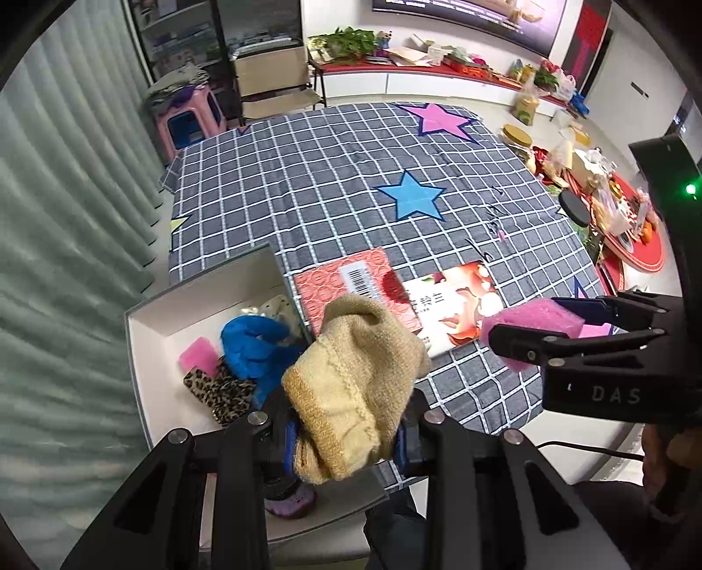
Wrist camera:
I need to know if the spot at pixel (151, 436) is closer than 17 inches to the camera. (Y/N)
Y.
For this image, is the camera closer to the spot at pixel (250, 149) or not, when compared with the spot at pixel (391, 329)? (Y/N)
N.
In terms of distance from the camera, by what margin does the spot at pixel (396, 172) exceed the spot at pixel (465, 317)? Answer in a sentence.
Behind the spot at pixel (465, 317), at a greater camera distance, sits the spot at pixel (396, 172), by 7.1 inches.
